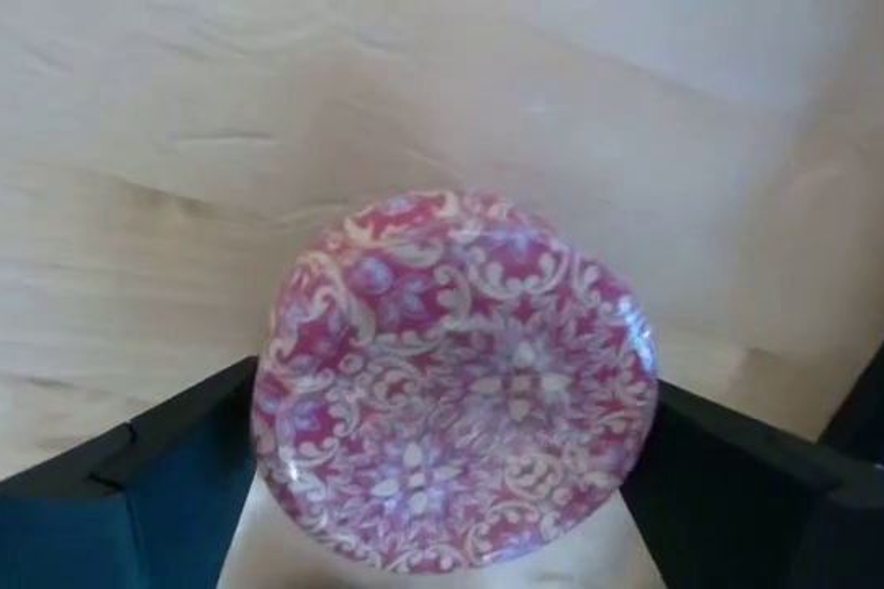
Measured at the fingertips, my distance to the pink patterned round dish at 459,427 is 1.1 in.
